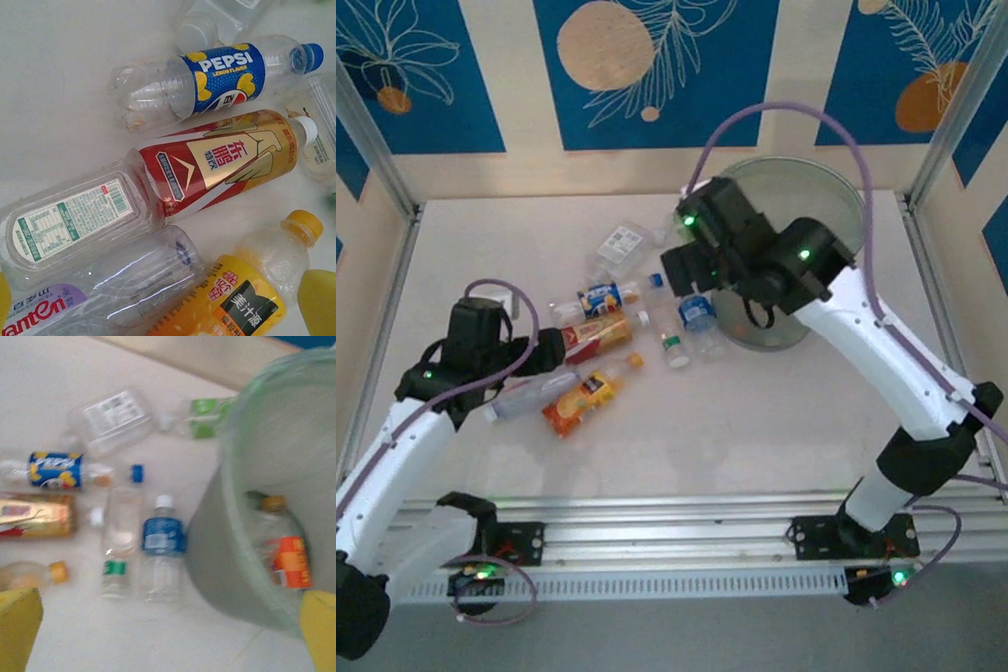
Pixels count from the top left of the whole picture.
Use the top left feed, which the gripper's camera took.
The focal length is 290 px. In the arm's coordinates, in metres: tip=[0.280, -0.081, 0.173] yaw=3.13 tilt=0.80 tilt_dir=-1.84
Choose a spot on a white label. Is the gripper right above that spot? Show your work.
White label: at (71, 222)
Where the gripper would land: (112, 279)
Error right in the image ≈ -0.030 m
Error up in the image ≈ 0.036 m
Image right, in the arm's axes = (cos(yaw), sin(yaw)) = (cos(3.13), sin(3.13)) = (-1.000, 0.012)
Image up, in the arm's axes = (-sin(yaw), cos(yaw)) = (-0.012, -1.000)
Move = error right × image right + error up × image up = -0.030 × (-1.000, 0.012) + 0.036 × (-0.012, -1.000) = (0.030, -0.036) m
New position = tip + move = (0.280, -0.081) + (0.030, -0.036) = (0.310, -0.117) m
Distance to move = √(0.030² + (-0.036)²) = 0.047 m
Lined up (within 0.02 m)? 0.047 ≥ 0.02, so no
